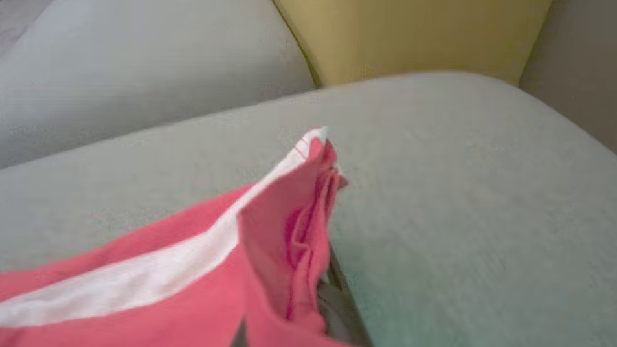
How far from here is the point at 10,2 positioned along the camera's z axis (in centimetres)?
255.0

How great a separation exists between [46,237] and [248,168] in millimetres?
147

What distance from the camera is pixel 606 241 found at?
0.183m

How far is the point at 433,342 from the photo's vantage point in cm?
14.4

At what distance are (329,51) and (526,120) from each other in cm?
30.7

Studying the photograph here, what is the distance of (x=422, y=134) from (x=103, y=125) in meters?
0.426

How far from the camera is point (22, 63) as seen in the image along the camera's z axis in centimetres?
52.7

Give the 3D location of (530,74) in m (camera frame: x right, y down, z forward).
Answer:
(0.353, -0.157, 0.535)

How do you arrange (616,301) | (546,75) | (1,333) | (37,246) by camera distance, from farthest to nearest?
(546,75), (37,246), (616,301), (1,333)

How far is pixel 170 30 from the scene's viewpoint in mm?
537

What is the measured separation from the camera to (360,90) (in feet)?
1.081

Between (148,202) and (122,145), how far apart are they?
97mm

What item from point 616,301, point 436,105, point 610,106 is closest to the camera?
point 616,301

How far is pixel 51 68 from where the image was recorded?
0.491 m

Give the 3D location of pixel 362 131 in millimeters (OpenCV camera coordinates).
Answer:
(45, -34, 272)

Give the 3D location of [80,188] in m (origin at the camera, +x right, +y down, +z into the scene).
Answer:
(-0.181, 0.011, 0.247)

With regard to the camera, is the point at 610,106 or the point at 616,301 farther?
the point at 610,106

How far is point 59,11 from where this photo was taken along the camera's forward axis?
0.702 m

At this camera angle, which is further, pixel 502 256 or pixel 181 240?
pixel 502 256

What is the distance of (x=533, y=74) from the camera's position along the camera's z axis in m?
0.533

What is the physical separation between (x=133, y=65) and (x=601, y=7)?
628 millimetres

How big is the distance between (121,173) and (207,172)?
7.5 centimetres

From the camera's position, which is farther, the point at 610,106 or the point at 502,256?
the point at 610,106
